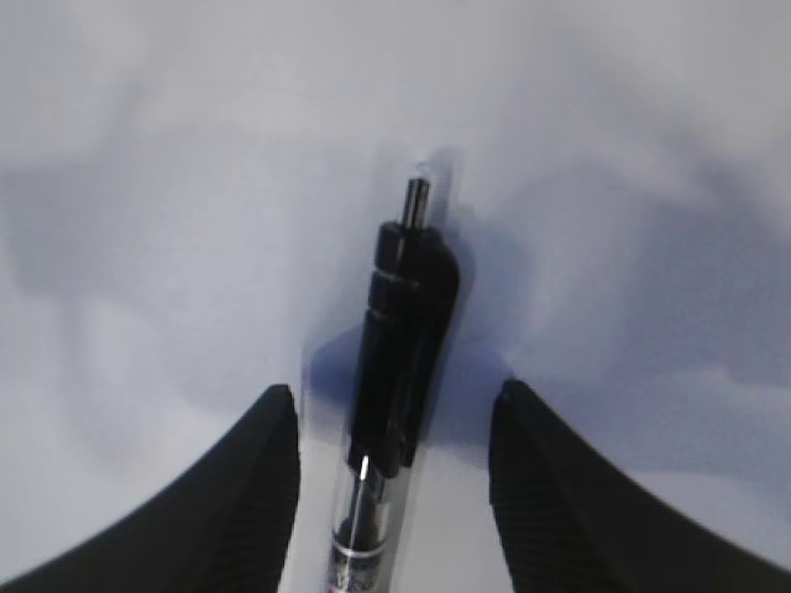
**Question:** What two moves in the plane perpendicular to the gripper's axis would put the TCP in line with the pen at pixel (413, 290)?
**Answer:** That's 0.1 in to the right and 1.0 in up.

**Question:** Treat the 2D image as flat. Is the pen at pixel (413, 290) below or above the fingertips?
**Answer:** In the 2D image, the pen at pixel (413, 290) is above the fingertips.

